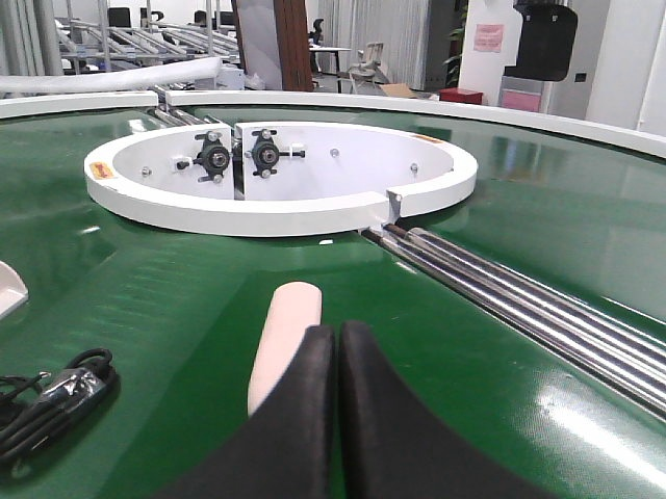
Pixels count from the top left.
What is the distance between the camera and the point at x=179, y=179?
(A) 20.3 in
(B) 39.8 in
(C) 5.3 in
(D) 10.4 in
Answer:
(B) 39.8 in
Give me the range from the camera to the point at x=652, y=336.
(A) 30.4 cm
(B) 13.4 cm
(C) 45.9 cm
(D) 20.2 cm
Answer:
(C) 45.9 cm
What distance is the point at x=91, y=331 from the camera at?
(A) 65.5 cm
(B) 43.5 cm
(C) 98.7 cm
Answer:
(B) 43.5 cm
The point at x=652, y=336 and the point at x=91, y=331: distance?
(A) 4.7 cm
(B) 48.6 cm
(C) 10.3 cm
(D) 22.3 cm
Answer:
(B) 48.6 cm
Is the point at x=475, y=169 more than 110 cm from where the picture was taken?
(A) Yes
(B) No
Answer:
(B) No
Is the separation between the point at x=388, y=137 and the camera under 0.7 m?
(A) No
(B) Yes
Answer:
(A) No
